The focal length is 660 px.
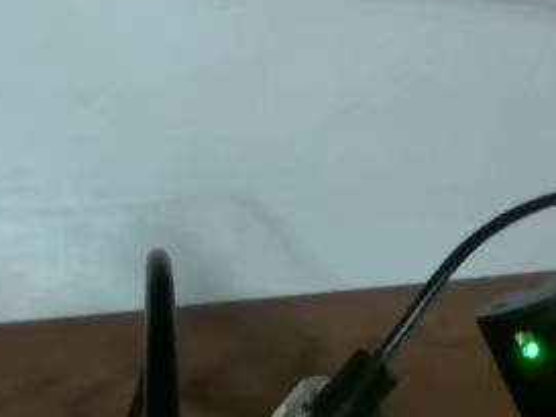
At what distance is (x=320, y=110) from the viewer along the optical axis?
0.574 metres

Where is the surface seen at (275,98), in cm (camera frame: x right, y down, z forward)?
(-0.4, -8.7, 54.4)

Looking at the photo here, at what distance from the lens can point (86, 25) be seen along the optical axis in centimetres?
43.0

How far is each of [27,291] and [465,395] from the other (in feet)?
1.552

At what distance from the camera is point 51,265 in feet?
1.869

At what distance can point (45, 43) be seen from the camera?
0.426 metres

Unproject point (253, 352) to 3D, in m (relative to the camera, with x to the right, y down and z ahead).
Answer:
(-0.026, 0.149, 0.675)

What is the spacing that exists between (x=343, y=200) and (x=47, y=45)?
0.339 metres

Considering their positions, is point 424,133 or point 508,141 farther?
point 508,141

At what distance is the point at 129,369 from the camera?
1.988 ft

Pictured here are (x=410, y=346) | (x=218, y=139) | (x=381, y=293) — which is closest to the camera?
(x=218, y=139)

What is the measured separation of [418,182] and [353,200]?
7.2cm

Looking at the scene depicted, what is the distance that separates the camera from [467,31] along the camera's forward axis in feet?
1.911

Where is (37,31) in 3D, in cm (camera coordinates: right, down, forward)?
(-15.5, -11.4, 41.7)

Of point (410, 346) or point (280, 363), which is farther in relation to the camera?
point (410, 346)

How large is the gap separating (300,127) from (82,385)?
0.300 meters

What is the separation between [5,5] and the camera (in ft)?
1.302

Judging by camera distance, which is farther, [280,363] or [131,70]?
[280,363]

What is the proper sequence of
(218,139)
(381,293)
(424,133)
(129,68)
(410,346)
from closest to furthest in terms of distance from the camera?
(129,68), (218,139), (424,133), (410,346), (381,293)

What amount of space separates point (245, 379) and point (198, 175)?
0.214 metres

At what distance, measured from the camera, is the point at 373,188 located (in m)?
0.679

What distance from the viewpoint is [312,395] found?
283 millimetres

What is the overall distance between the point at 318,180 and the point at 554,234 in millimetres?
411
